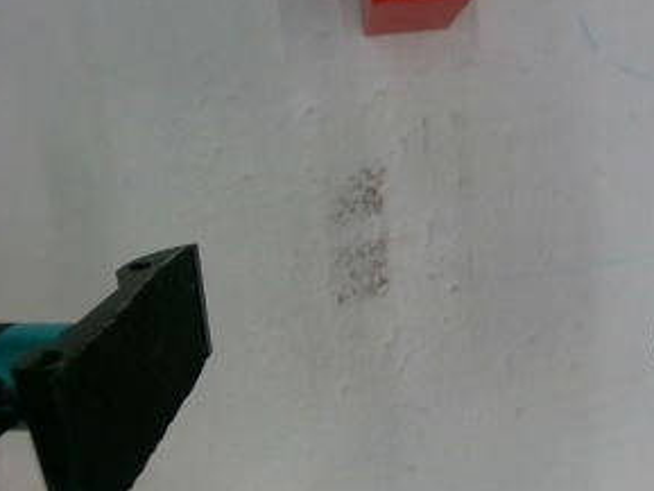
Q1. What's the distance from my viewpoint to the point at <408, 351>?
A1. Looks like 19.7 cm.

Q2. does the point at <209, 182> exceed 40 cm in distance from the camera
A2. no

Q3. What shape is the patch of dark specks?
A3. Rectangular

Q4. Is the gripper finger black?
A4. Yes

Q5. How far into the scene is the point at <603, 116>, counting from the camera?
A5. 18.2 cm from the camera.

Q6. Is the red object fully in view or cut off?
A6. The red object is cut off by the top edge of the photo.

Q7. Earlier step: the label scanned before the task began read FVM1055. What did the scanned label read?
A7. The scanned label read FVM1055.

Q8. Please report the distance between the lens and the red block at <415, 3>.
A8. Its depth is about 14.1 cm.

